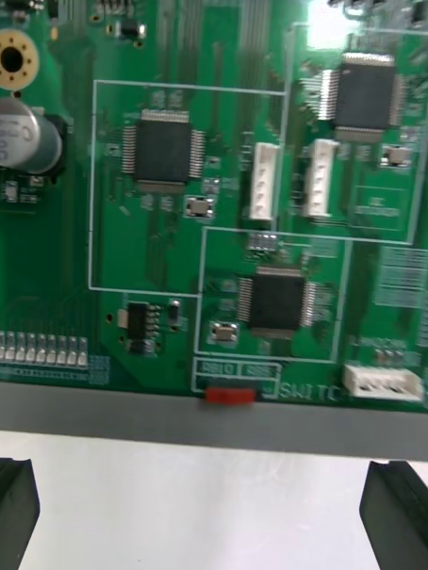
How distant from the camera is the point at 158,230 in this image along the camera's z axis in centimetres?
6.7

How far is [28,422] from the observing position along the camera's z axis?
0.240ft

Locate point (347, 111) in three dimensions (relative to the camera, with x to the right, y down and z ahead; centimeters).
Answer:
(2.3, -3.0, 6.4)

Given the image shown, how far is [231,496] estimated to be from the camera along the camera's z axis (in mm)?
190

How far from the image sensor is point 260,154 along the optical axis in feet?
0.209

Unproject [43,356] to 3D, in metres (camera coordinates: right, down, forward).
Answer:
(-0.033, 0.014, 0.070)

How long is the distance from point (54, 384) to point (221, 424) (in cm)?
3.4

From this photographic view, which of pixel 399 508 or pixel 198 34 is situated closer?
pixel 198 34

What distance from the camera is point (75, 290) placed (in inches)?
2.71

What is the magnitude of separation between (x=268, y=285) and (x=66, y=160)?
4.3 cm

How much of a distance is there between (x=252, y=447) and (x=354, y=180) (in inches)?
2.14

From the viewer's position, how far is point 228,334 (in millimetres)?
69

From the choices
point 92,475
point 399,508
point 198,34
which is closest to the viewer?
point 198,34

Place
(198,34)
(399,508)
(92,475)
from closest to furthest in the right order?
(198,34) → (399,508) → (92,475)

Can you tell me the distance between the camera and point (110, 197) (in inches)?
2.62

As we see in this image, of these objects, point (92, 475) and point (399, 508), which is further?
point (92, 475)

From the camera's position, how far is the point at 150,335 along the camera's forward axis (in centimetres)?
7.0

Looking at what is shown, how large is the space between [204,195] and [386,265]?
1.41 inches

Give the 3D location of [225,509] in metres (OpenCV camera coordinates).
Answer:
(0.006, 0.118, 0.190)

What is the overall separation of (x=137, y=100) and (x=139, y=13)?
0.045 feet

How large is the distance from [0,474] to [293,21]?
4.28 inches

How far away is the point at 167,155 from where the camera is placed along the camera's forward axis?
65 mm

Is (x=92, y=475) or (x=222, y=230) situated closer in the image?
(x=222, y=230)
